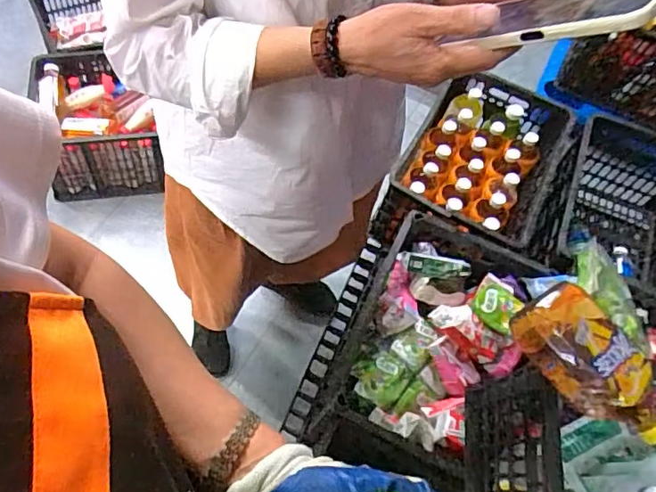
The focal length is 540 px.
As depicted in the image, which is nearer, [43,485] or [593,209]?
[43,485]

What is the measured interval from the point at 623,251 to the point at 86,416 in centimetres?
159.3

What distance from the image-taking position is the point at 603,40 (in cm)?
171.1

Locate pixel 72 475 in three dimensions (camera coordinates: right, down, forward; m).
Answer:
(-0.109, 0.097, 0.222)

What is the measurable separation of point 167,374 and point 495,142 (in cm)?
128.2

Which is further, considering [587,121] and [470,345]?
[587,121]

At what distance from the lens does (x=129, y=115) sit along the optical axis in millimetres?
1490

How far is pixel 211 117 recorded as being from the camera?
1.717ft

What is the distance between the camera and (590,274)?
1146mm

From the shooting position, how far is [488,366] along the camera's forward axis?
3.917 ft

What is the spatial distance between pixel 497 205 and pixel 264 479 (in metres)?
1.114

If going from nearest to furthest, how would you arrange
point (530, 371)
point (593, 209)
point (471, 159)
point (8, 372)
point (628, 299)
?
point (8, 372) → point (530, 371) → point (628, 299) → point (471, 159) → point (593, 209)

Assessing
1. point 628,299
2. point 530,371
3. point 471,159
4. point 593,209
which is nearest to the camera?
point 530,371

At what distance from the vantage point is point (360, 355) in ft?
4.184

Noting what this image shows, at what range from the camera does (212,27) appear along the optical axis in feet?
1.665

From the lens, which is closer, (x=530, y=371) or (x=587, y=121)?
(x=530, y=371)

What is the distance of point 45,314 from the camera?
23.9cm

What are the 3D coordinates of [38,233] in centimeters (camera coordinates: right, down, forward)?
(-17.1, -0.7, 29.9)

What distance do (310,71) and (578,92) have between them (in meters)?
1.649

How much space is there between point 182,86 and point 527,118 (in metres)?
1.190

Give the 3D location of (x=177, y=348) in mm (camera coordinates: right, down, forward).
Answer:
(-115, 77, 404)

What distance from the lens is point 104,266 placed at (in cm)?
39.2

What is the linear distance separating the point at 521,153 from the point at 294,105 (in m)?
1.039
